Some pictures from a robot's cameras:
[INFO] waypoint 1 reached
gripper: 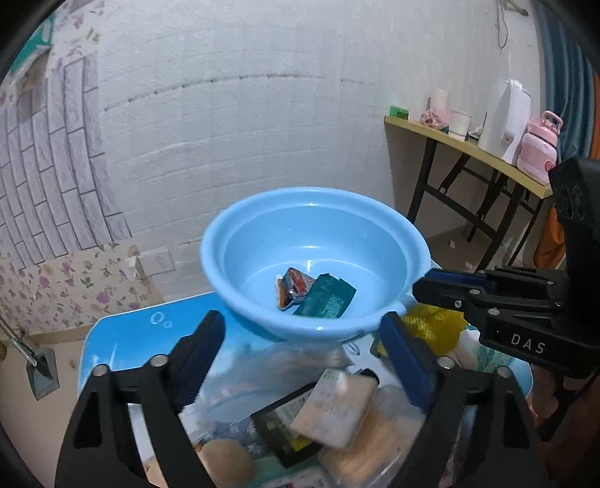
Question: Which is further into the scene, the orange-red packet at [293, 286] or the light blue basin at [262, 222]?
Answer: light blue basin

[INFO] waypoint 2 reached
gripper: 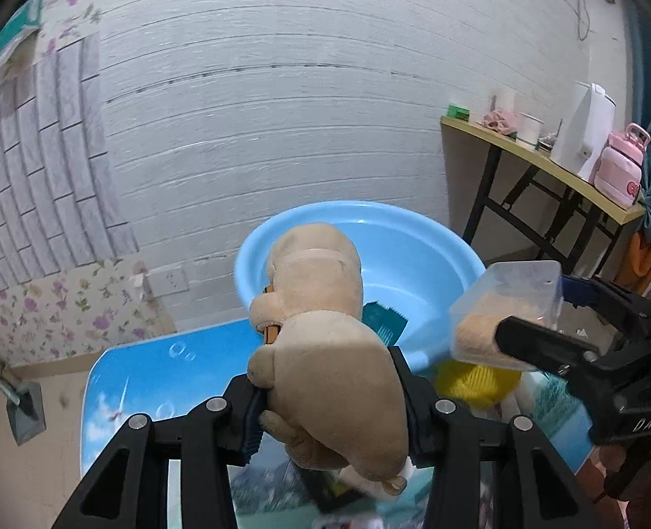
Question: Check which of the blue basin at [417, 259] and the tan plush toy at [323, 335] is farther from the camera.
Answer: blue basin

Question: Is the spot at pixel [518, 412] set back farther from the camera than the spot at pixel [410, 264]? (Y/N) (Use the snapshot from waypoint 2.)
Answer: N

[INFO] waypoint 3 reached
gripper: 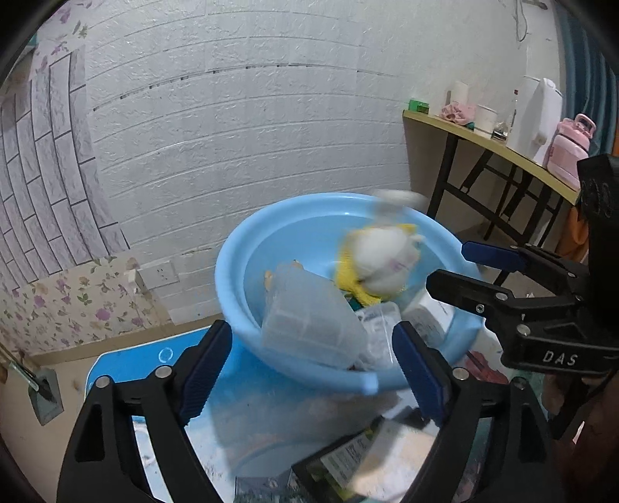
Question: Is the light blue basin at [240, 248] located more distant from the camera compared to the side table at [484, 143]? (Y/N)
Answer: N

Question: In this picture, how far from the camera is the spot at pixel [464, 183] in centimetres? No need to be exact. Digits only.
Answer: 67

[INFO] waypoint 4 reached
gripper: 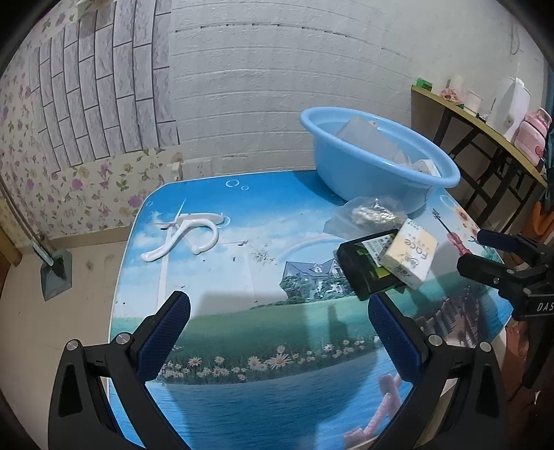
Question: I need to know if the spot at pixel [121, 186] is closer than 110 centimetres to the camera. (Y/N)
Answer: Y

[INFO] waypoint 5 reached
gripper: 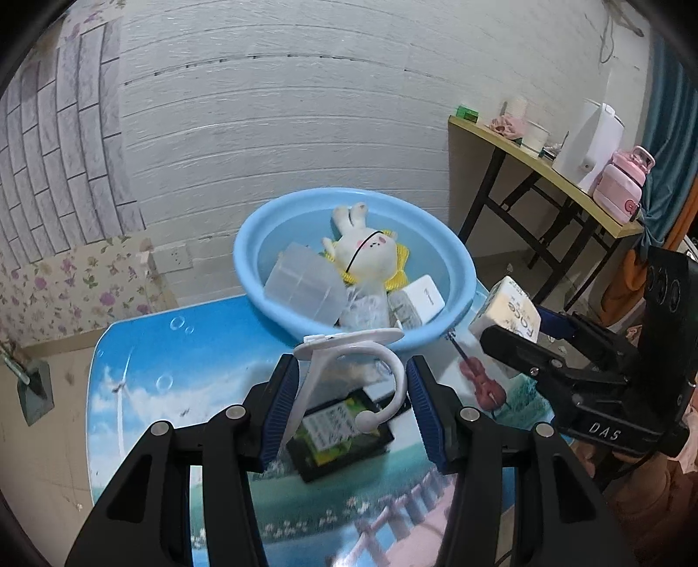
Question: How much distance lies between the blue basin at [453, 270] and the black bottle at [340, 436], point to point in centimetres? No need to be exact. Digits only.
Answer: 21

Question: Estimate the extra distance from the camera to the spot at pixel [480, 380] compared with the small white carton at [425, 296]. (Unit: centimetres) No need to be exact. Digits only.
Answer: 4

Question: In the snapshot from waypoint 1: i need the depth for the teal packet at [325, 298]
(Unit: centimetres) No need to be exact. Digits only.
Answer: 27

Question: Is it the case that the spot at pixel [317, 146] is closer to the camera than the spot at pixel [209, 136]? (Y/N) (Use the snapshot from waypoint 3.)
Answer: N

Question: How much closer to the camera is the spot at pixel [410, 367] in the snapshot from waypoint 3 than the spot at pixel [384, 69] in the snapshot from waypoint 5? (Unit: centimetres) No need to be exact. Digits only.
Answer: 41

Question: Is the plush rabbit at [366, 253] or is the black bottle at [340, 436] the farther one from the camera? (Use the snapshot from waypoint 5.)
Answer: plush rabbit

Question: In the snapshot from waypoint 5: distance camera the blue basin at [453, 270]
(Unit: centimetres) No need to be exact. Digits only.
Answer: 29

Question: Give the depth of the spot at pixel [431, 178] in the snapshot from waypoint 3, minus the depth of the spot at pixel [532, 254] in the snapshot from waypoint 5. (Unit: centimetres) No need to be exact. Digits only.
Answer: -61

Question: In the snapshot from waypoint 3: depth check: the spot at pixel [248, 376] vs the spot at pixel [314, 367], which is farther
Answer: spot at pixel [248, 376]

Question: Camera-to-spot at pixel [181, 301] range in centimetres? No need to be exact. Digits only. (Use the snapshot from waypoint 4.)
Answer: 9

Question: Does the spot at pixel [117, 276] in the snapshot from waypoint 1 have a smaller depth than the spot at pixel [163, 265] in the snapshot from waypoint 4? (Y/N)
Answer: N

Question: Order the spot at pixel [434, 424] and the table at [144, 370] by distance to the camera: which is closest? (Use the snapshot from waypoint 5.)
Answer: spot at pixel [434, 424]

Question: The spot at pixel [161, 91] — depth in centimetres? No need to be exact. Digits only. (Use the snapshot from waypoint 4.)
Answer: 48

